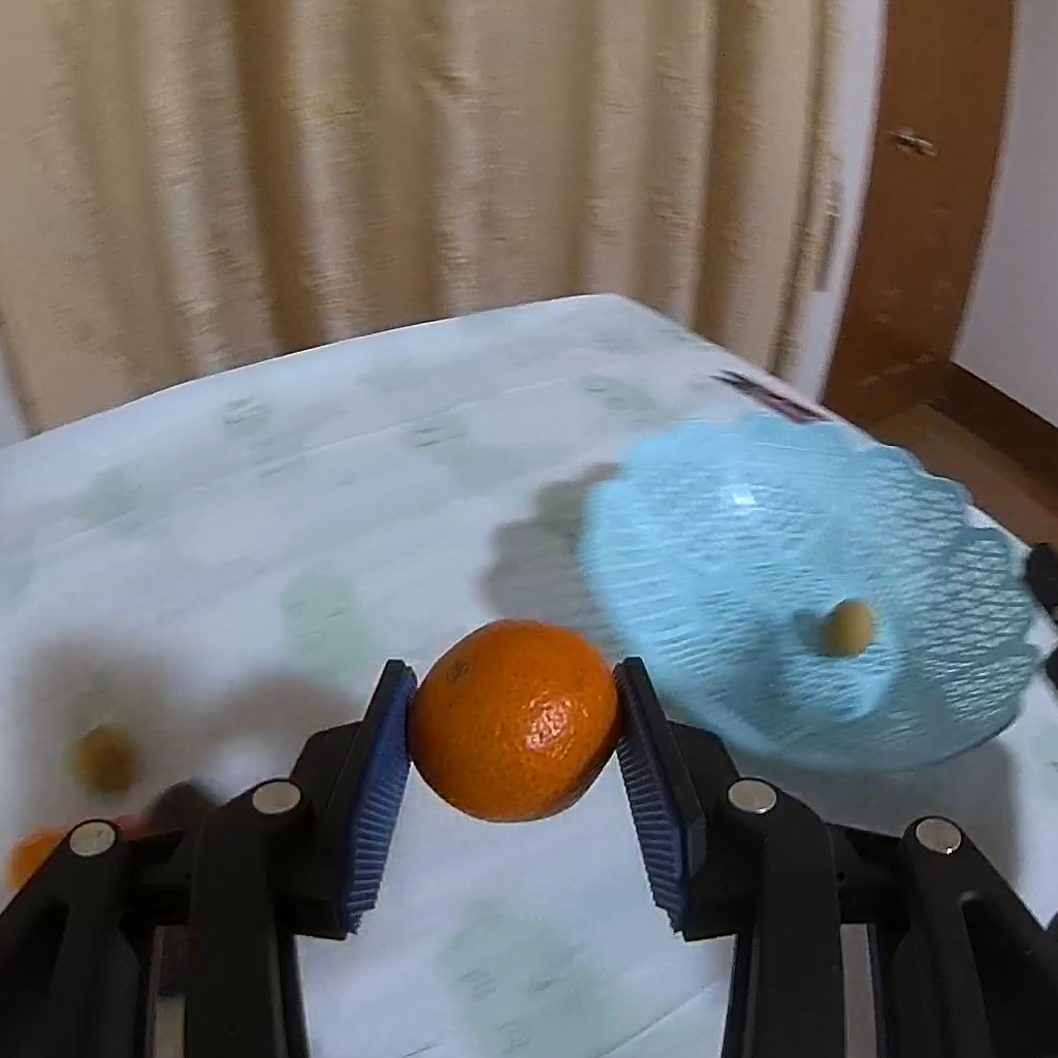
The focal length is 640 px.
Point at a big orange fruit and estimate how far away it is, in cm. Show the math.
Position in the image: (517, 706)
Opposite edges: (411, 714), (616, 727)
Size in pixels = sqrt((616 - 411)^2 + (727 - 714)^2) = 205 px
Physical size: about 3.5 cm
Distance from the camera = focal length * physical size / size in pixels = 640 * 3.5 / 205 = 10.9 cm
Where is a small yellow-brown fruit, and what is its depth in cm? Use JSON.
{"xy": [850, 627], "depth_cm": 25.1}
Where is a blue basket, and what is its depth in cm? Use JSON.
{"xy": [717, 552], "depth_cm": 31.4}
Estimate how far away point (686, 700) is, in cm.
20.9
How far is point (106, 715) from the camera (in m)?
0.236
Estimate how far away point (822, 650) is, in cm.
26.5
